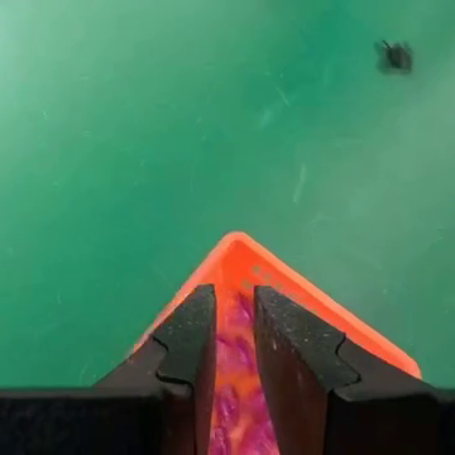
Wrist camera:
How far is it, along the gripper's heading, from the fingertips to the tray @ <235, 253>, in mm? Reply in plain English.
In the pointing direction, the distance still to close between the jaws and the tray @ <235, 253> is 100 millimetres.
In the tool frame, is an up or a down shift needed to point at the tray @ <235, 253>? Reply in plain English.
To aim directly at the tray @ <235, 253>, the end effector must shift, in its own frame, down.
